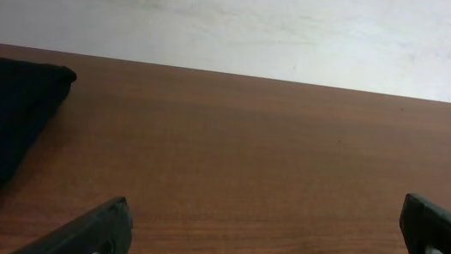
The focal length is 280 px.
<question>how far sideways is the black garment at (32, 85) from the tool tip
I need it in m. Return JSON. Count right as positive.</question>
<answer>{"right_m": -0.287}</answer>
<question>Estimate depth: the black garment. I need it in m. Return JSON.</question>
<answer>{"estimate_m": 0.336}</answer>
